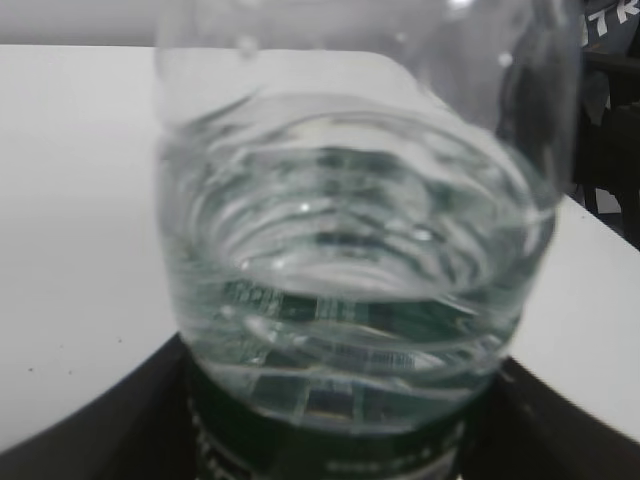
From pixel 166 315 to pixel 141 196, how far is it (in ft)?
0.293

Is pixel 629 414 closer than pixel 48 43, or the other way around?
pixel 629 414

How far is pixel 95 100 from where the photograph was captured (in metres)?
0.352

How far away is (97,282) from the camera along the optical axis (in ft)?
0.636

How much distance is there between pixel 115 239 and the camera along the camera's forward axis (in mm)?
218

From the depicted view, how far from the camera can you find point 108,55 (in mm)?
442

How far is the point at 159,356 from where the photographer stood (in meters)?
0.097

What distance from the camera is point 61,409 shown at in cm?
14.7

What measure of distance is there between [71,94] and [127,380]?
32.8 cm

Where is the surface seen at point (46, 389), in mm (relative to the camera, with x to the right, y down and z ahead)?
(-84, 51, 152)

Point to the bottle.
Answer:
[351,259]

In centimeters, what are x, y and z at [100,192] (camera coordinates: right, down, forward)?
(-11.1, -1.6, 24.9)

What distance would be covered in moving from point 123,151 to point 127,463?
0.249m

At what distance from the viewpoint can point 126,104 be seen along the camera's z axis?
0.350 meters

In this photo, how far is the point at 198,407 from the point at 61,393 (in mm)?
74

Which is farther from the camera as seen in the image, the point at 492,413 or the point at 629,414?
the point at 629,414

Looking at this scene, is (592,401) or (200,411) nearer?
(200,411)

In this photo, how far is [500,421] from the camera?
0.277 feet
